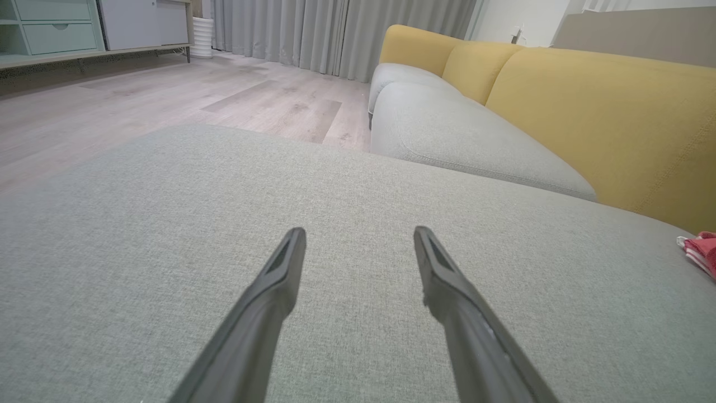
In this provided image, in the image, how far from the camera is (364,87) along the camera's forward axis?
3164mm

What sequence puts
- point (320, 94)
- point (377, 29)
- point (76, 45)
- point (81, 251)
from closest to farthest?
point (81, 251) < point (76, 45) < point (320, 94) < point (377, 29)

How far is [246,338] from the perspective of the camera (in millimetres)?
64

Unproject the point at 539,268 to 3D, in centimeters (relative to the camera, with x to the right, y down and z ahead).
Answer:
(18.2, 5.6, 26.9)

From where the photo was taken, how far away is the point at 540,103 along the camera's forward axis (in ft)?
3.52

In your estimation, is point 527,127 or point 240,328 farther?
point 527,127

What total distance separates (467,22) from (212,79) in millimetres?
2869

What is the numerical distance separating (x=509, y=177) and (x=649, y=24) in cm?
106.2

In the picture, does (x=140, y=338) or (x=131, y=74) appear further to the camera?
(x=131, y=74)

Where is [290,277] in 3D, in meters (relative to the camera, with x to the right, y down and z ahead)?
(-0.021, 0.020, 0.085)

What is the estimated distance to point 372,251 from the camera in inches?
9.80

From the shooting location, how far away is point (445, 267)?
3.31 inches

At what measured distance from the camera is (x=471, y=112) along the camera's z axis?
101.7 centimetres

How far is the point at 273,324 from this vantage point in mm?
75

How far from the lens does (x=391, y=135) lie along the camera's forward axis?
78.6cm

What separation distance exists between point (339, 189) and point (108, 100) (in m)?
1.79

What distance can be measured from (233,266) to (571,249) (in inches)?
14.03

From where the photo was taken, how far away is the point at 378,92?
164.7 cm

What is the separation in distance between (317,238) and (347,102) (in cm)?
234.7

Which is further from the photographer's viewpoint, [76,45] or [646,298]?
[76,45]

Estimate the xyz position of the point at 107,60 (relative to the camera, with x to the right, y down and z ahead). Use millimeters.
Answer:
(-1934, -1179, 2001)

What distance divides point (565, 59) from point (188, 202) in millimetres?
1350

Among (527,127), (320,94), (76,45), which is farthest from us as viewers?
(320,94)
